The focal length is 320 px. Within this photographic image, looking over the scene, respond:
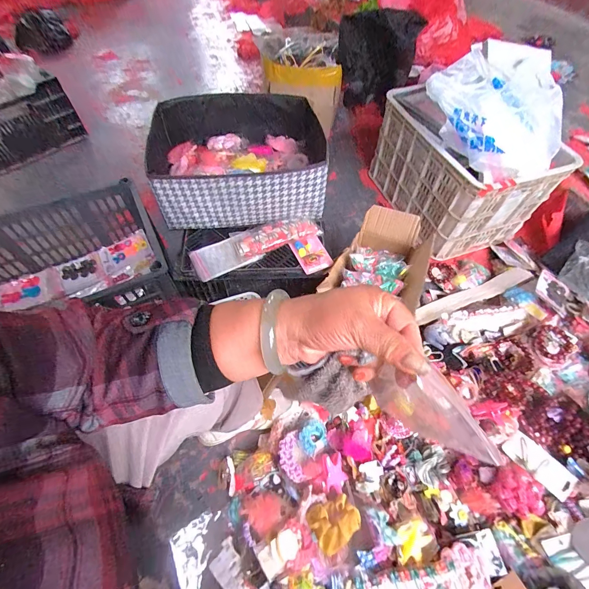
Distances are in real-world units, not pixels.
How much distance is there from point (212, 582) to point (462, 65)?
1283mm

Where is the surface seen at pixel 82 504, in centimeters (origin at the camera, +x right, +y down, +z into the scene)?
(-15.4, 15.2, 23.1)

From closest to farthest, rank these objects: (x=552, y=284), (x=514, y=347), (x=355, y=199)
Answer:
(x=514, y=347)
(x=552, y=284)
(x=355, y=199)

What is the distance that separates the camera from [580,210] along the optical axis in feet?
3.174

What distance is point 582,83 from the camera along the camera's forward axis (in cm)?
125.7

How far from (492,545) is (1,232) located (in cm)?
132.3

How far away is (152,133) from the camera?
85.1 cm

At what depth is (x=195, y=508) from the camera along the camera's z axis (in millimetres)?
675

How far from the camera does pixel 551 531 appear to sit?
0.613 metres

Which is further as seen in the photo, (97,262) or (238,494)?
(97,262)

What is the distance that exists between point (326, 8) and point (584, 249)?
175.2 cm

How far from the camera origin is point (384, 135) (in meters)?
1.092

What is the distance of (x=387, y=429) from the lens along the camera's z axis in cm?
73.7

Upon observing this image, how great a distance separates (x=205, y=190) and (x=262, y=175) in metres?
0.136

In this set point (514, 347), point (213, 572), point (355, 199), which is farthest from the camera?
point (355, 199)

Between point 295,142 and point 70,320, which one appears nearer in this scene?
point 70,320

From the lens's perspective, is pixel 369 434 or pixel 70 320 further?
pixel 369 434

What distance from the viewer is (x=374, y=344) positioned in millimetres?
236

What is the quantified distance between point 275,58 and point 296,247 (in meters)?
0.850

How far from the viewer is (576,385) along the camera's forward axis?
73.0cm

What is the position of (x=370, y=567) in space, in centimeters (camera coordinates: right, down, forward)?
(14.6, 52.4, 60.8)

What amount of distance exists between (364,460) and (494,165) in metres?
0.783

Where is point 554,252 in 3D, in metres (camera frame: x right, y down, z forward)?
(0.830, -0.134, 1.013)
